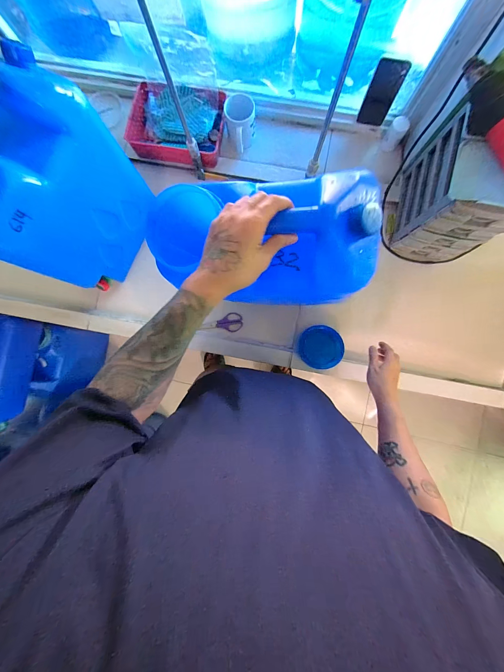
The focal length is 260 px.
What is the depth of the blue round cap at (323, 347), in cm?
75.1
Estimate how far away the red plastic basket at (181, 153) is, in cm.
77.1
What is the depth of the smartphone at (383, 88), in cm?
67.5
